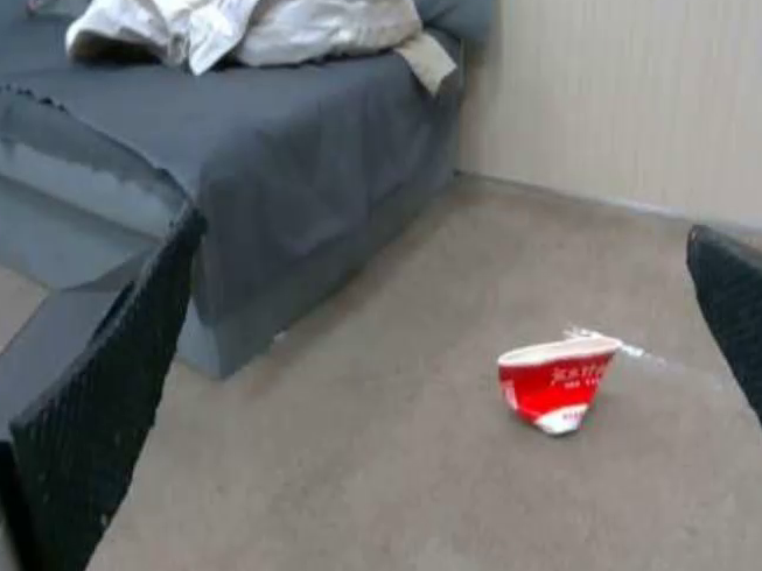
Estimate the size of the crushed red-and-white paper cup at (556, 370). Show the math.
Actual size ≈ 11.2 cm
Edges: (516, 348), (595, 393)
Apparent size = √((595 − 516)² + (393 − 348)²) = 91 px
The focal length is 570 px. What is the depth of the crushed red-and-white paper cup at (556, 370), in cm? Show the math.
Depth = focal length × actual size / apparent size = 570 × 11.2 / 91 = 70.2 cm
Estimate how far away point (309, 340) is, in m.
0.912
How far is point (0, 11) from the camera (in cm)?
153.1
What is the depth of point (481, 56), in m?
1.285
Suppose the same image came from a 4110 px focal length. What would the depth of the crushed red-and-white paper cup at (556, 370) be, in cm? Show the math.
Depth = focal length × actual size / apparent size = 4110 × 11.2 / 91 = 505.8 cm
